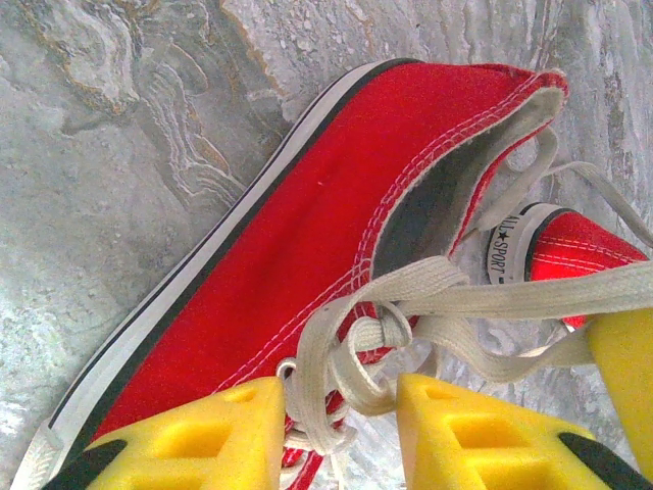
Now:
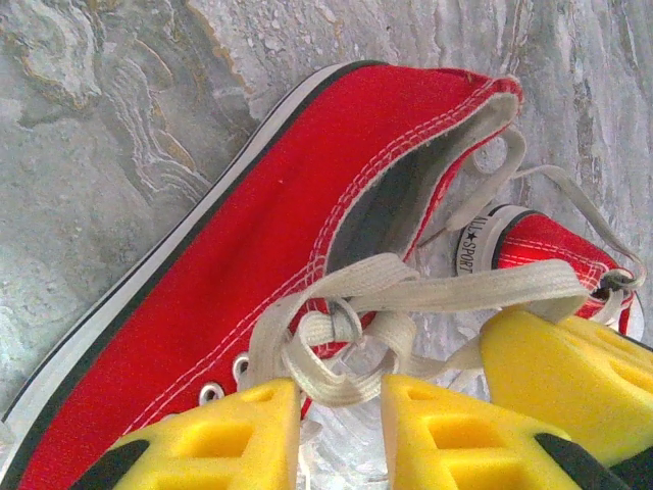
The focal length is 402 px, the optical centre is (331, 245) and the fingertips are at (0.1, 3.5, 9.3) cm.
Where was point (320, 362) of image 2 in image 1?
[362, 368]
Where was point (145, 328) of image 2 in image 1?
[187, 333]
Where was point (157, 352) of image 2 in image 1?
[202, 357]
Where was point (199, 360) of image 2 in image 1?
[241, 366]
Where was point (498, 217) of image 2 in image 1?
[530, 216]
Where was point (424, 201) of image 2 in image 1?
[465, 201]
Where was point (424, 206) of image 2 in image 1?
[465, 206]
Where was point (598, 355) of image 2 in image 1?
out of view
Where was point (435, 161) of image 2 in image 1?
[474, 160]
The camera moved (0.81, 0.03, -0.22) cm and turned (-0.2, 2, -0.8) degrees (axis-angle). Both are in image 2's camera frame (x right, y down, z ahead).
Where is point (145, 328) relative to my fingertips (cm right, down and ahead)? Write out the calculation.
Same point in image 1: (187, 333)
Lens distortion: small
With the camera's turn undone = (187, 333) rotated by (0.2, -2, 0.8) degrees = (170, 331)
Parallax in x = 170 − 145 = 25 px
Pixels from centre = 170 − 331 = -161 px
Depth = (focal length × move right − pixels from centre × move ahead) ÷ parallax = (402 × 0.81 − (-161) × (-0.22)) ÷ 25 = (325.62 − 35.42) ÷ 25 = 290.2 ÷ 25 = 11.6 cm
Right of the camera = (x − centre x) × depth ÷ focal length = (145 − 331) × 11.6 ÷ 402 = -5.4 cm
Down from the camera = (y − centre y) × depth ÷ focal length = (328 − 245) × 11.6 ÷ 402 = 2.4 cm
Offset = (right, down, depth) − fingertips = (-5.4, 2.4, 11.6) − (0.1, 3.5, 9.3) = (-5.5, -1.1, 2.3) cm
Between the fingers? no
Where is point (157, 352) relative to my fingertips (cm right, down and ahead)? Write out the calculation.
Same point in image 1: (202, 357)
Lens distortion: small
With the camera's turn undone = (202, 357) rotated by (0.2, -2, 0.8) degrees = (185, 355)
Parallax in x = 185 − 157 = 28 px
Pixels from centre = 185 − 331 = -146 px
Depth = (focal length × move right − pixels from centre × move ahead) ÷ parallax = (402 × 0.81 − (-146) × (-0.22)) ÷ 28 = (325.62 − 32.12) ÷ 28 = 293.5 ÷ 28 = 10.5 cm
Right of the camera = (x − centre x) × depth ÷ focal length = (157 − 331) × 10.5 ÷ 402 = -4.5 cm
Down from the camera = (y − centre y) × depth ÷ focal length = (352 − 245) × 10.5 ÷ 402 = 2.8 cm
Offset = (right, down, depth) − fingertips = (-4.5, 2.8, 10.5) − (0.1, 3.5, 9.3) = (-4.6, -0.7, 1.2) cm
Between the fingers? maybe
